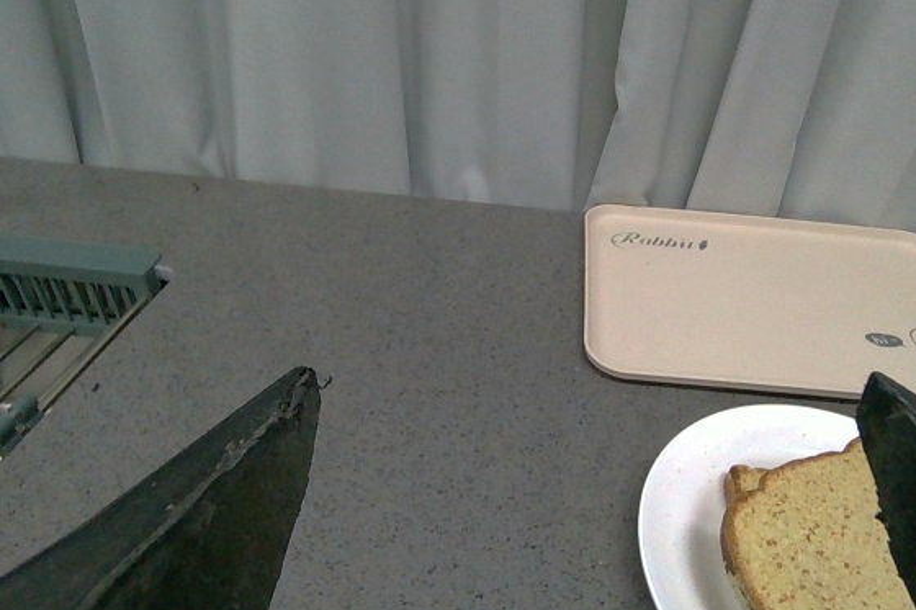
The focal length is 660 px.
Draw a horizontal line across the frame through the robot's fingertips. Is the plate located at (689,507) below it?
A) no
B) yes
B
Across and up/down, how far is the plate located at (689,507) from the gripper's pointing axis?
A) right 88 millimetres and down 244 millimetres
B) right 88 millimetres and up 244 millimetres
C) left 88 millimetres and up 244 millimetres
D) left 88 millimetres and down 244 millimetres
A
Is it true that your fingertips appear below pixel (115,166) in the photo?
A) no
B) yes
B
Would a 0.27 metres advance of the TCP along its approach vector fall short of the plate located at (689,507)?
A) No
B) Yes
A
